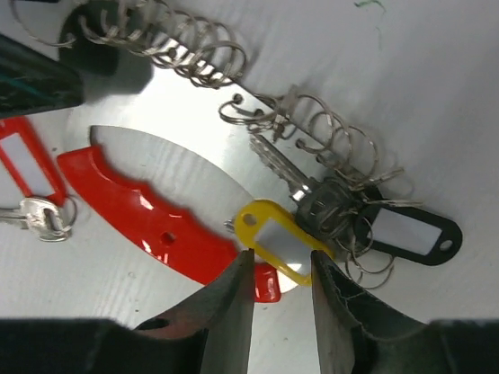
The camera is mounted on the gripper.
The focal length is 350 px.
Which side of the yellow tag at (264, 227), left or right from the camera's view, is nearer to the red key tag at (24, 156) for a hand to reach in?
Left
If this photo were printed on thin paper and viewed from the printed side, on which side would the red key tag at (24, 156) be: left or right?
Left
